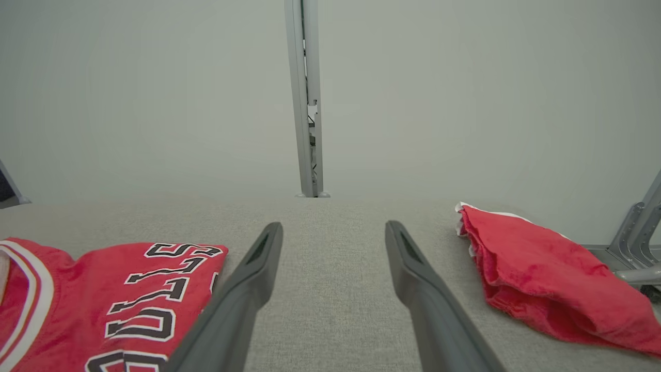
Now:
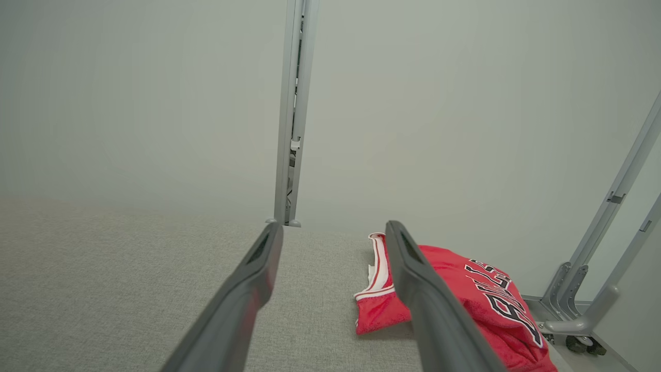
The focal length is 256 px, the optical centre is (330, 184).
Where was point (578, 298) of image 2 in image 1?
[653, 242]
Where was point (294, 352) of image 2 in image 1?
[334, 336]
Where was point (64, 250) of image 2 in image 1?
[93, 248]
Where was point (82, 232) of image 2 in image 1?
[110, 229]
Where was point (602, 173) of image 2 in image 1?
out of view
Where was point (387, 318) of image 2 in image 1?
hidden
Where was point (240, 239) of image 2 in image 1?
[266, 217]
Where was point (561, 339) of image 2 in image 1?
[635, 288]
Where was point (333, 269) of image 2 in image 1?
[370, 237]
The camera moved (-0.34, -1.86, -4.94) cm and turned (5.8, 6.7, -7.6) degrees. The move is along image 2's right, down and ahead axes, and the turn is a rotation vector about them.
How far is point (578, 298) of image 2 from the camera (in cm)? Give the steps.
Same point in image 1: (653, 242)
Lens distortion: too large to triangulate
Depth by eye: about 87.6 cm
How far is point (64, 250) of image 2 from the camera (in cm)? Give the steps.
Same point in image 1: (93, 248)
Lens distortion: too large to triangulate
Depth by eye: about 34.1 cm
